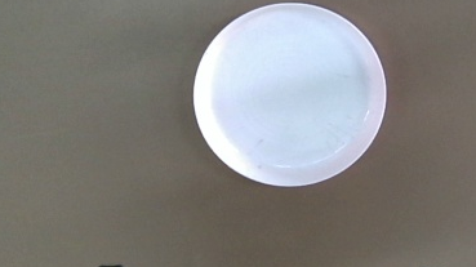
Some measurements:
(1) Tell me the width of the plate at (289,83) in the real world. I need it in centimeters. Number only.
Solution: 18.5
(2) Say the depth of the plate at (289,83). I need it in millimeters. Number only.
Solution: 489
